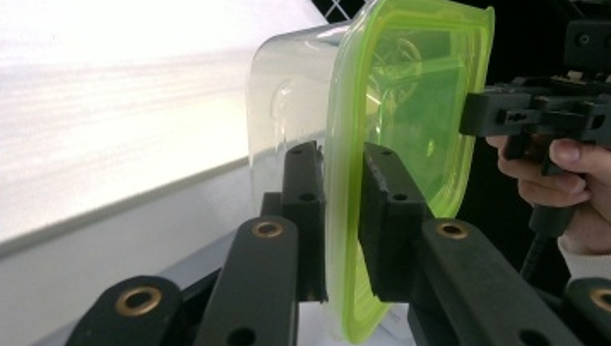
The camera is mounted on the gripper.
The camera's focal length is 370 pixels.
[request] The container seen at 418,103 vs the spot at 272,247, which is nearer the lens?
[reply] The spot at 272,247
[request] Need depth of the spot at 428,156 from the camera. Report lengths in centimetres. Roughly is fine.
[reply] 22 centimetres
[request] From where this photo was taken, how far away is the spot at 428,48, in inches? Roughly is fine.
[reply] 7 inches
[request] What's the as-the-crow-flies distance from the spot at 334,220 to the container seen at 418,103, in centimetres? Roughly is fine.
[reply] 12 centimetres
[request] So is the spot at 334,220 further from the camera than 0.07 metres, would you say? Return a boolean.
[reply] True
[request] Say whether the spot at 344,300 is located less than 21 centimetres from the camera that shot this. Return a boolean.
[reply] True
